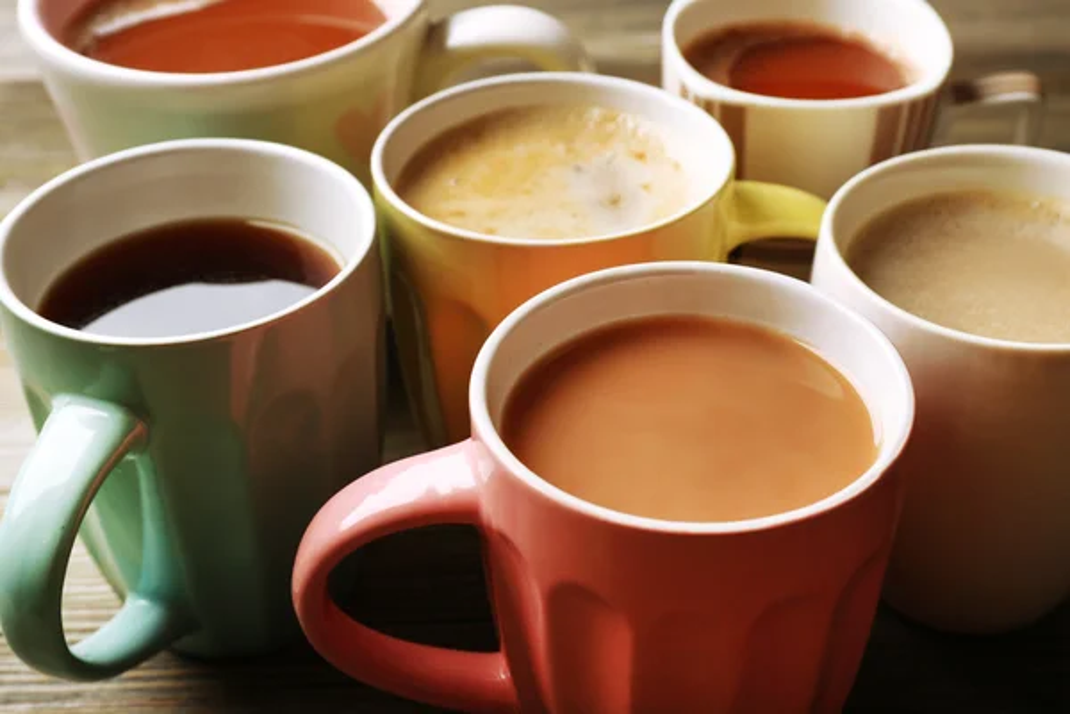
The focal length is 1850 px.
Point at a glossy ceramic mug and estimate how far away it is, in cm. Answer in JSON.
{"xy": [518, 270], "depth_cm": 42.7}
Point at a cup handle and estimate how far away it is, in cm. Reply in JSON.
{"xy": [1001, 97], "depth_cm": 53.1}
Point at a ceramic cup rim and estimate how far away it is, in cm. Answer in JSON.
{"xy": [666, 525], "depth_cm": 34.9}
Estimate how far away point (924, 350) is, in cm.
39.9
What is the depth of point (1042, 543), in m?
0.421
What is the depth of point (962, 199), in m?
0.458
